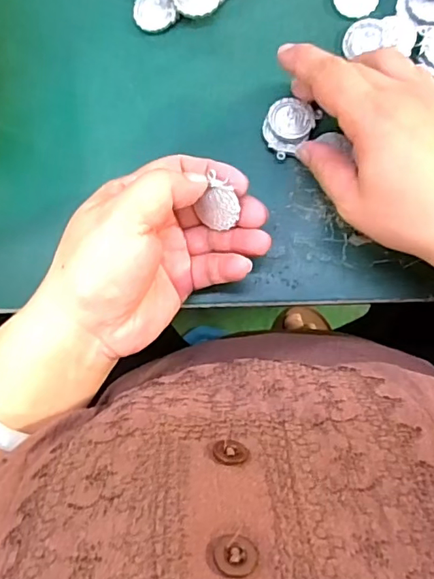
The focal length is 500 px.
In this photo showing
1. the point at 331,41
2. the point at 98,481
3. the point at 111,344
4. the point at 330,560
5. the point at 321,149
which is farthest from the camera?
the point at 331,41

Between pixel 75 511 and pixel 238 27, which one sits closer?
pixel 75 511

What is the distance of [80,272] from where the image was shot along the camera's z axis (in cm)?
22.4

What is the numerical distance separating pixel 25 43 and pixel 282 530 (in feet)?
1.025

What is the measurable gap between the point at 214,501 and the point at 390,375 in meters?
0.105

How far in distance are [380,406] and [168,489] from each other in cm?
9.0

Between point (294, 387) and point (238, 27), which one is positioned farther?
point (238, 27)

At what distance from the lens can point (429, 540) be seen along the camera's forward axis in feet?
0.496

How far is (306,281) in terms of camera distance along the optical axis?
29.7cm

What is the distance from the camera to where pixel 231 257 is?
260 mm

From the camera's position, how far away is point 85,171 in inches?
12.21

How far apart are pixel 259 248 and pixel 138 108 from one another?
4.85 inches

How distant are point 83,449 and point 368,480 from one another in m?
0.103

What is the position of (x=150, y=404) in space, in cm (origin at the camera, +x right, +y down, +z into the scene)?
(-2.8, 4.8, 21.1)

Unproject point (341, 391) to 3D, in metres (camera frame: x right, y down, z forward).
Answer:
(0.052, 0.043, 0.209)

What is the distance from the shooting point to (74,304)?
22.7 centimetres

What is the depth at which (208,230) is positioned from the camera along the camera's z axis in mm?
279

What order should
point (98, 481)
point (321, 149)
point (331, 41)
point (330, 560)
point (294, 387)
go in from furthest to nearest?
point (331, 41), point (321, 149), point (294, 387), point (98, 481), point (330, 560)

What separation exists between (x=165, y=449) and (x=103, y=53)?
248 mm

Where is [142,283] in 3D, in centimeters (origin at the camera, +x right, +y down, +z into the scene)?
(-3.4, -0.3, 23.3)

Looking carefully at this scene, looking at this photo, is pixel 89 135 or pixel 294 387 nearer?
pixel 294 387

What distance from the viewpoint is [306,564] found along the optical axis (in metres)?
0.148

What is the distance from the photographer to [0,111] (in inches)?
12.32
